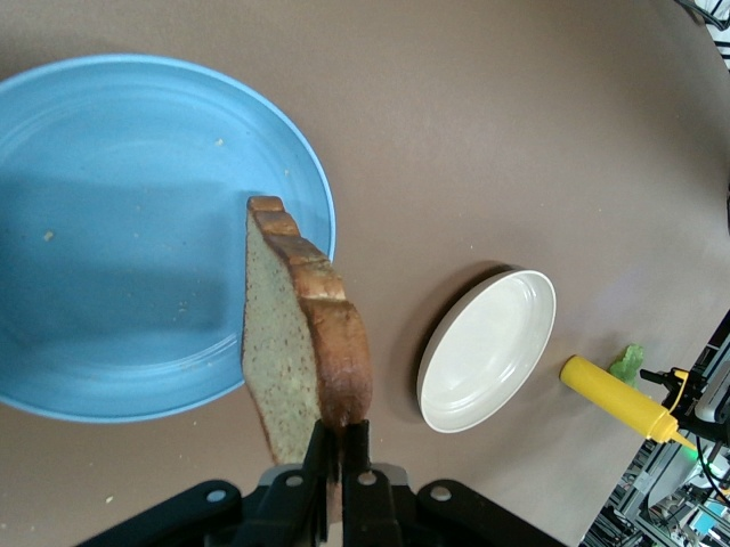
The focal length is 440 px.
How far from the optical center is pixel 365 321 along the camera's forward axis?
0.374 m

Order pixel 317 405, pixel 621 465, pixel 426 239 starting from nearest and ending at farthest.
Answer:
pixel 317 405 < pixel 426 239 < pixel 621 465

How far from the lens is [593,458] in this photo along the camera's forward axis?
1009 mm

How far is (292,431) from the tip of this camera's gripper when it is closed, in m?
0.021

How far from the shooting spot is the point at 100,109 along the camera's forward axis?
0.652 ft

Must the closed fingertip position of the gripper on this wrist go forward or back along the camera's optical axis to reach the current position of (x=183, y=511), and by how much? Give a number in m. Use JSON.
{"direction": "back", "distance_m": 0.062}

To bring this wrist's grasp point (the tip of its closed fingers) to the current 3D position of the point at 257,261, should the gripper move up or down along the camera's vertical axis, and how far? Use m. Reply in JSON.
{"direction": "up", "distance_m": 0.070}

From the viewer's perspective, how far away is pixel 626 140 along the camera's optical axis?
492mm

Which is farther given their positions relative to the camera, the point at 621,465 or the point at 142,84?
the point at 621,465

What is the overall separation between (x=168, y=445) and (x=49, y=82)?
0.786 feet

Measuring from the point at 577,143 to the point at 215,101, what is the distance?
363mm

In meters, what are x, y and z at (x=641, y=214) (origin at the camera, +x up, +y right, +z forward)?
(0.086, 0.370, 0.594)

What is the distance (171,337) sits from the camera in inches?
10.64

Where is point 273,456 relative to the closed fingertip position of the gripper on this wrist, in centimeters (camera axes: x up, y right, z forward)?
(-1.7, -3.2, 3.2)

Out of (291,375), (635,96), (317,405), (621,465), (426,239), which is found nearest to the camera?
(317,405)

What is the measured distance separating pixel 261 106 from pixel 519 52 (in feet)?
0.734

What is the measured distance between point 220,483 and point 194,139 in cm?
17.7

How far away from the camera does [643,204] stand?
58.5cm

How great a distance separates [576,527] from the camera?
122.7 cm

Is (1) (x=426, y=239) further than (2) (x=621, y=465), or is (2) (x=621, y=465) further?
(2) (x=621, y=465)

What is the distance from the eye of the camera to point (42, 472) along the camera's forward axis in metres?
0.269

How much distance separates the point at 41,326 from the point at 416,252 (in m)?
0.261

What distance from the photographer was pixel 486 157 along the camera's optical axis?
1.227ft

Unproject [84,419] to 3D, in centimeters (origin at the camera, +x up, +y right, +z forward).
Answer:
(-7.9, -15.7, 24.3)

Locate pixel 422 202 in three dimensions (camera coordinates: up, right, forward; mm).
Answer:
(61, 43, 353)

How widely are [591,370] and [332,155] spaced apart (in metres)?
0.545

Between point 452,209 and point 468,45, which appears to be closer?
point 468,45
